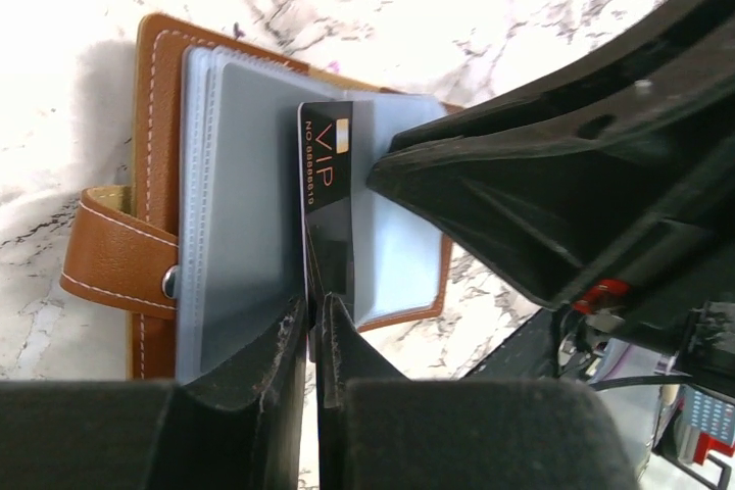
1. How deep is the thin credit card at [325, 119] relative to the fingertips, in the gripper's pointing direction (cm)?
4.1 cm
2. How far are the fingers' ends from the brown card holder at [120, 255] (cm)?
6.5 cm
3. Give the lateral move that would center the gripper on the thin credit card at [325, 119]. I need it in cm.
0.4 cm right
